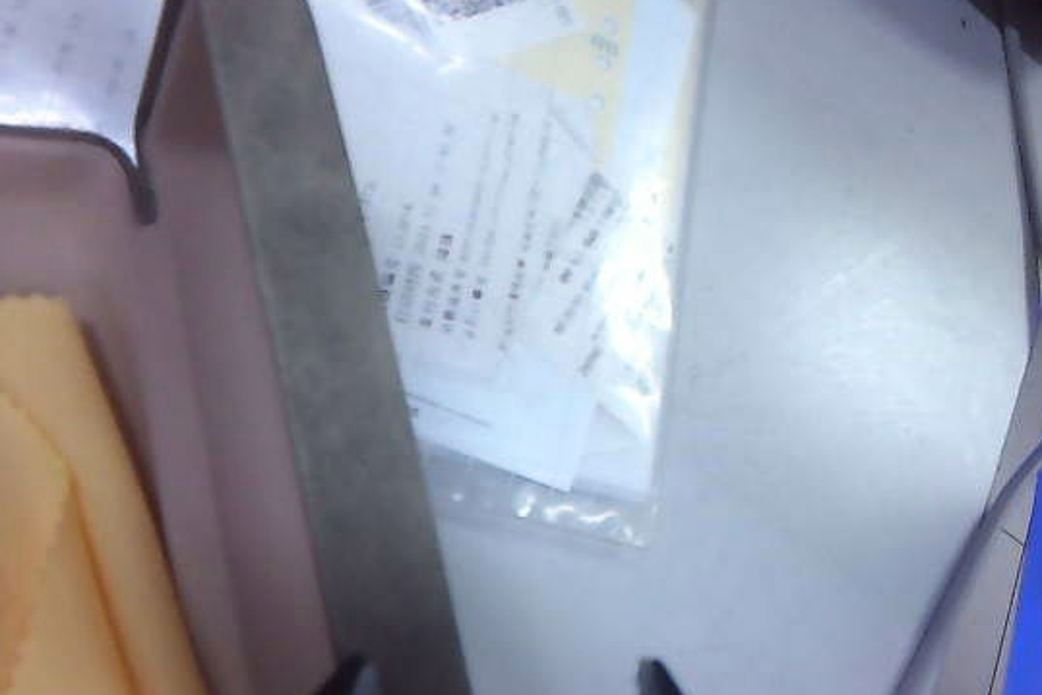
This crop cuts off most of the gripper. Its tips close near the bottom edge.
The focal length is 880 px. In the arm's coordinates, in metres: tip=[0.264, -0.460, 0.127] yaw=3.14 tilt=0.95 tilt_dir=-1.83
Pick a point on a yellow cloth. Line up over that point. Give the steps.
Yellow cloth: pixel (80, 684)
Where the gripper would land: (473, 671)
Gap right in the picture ≈ -0.050 m
Gap up in the picture ≈ -0.002 m
Picture right, in the arm's axes = (cos(yaw), sin(yaw)) = (cos(3.14), sin(3.14)) = (-1.000, 0.002)
Picture up, in the arm's axes = (-sin(yaw), cos(yaw)) = (-0.002, -1.000)
Move = gap right × picture right + gap up × picture up = -0.050 × (-1.000, 0.002) + (-0.002) × (-0.002, -1.000) = (0.050, 0.002) m
Goal = tip + move = (0.264, -0.460) + (0.050, 0.002) = (0.314, -0.458) m
Length of the move = √(0.050² + 0.002²) = 0.050 m
Lined up already (within 0.02 m)? 0.050 ≥ 0.02, so no
